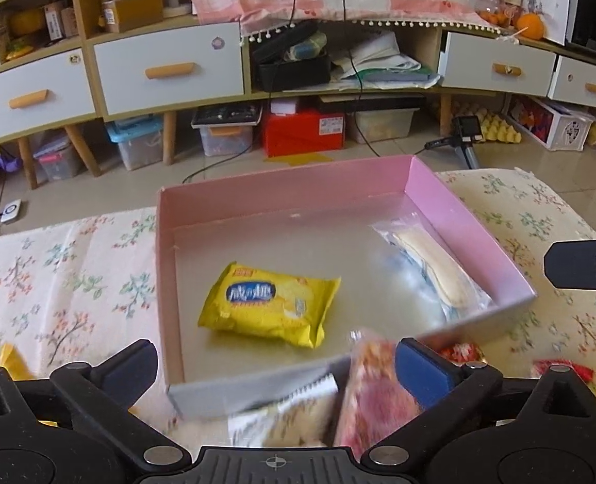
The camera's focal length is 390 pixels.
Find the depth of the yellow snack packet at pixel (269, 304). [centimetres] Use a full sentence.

The yellow snack packet at pixel (269, 304) appears at a camera distance of 24.9 centimetres.

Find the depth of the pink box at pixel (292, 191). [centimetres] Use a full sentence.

The pink box at pixel (292, 191) appears at a camera distance of 35.6 centimetres.

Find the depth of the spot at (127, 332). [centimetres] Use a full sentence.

The spot at (127, 332) appears at a camera distance of 26.5 centimetres.

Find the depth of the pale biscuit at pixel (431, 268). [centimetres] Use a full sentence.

The pale biscuit at pixel (431, 268) appears at a camera distance of 28.1 centimetres.

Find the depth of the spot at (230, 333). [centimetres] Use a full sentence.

The spot at (230, 333) appears at a camera distance of 26.0 centimetres.

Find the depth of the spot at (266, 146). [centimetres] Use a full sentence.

The spot at (266, 146) appears at a camera distance of 106.0 centimetres.

